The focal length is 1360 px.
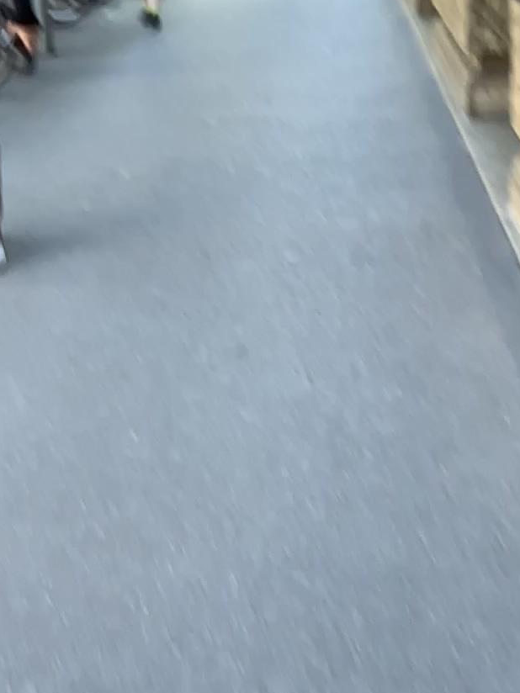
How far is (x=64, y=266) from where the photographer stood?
466cm

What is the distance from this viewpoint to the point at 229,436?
10.7ft

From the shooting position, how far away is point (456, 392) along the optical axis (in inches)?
133

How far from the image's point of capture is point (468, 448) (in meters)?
3.05

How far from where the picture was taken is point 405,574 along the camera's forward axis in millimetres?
2554

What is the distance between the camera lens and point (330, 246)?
462cm
